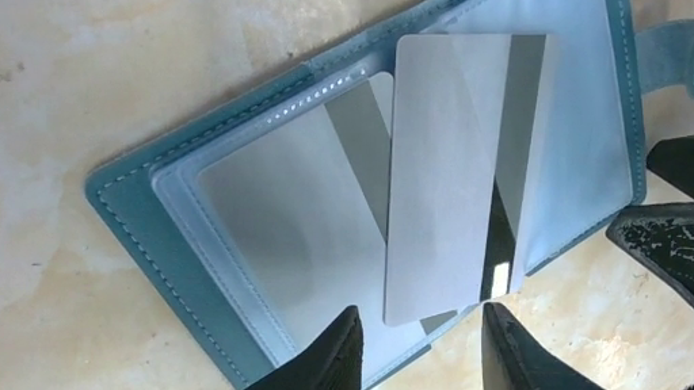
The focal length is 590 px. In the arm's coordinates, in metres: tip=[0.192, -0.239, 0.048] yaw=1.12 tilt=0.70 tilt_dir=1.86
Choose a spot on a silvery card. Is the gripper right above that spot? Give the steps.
Silvery card: pixel (445, 174)
Where the gripper would land: (373, 272)
Error right in the image ≈ 0.022 m
Error up in the image ≈ 0.027 m
Image right, in the arm's axes = (cos(yaw), sin(yaw)) = (cos(1.12), sin(1.12)) = (0.436, 0.900)
Image up, in the arm's axes = (-sin(yaw), cos(yaw)) = (-0.900, 0.436)
Move = error right × image right + error up × image up = 0.022 × (0.436, 0.900) + 0.027 × (-0.900, 0.436) = (-0.015, 0.032) m
New position = tip + move = (0.192, -0.239) + (-0.015, 0.032) = (0.177, -0.207) m
Length of the move = √((-0.015)² + 0.032²) = 0.035 m
Lined up (within 0.02 m)? 0.035 ≥ 0.02, so no
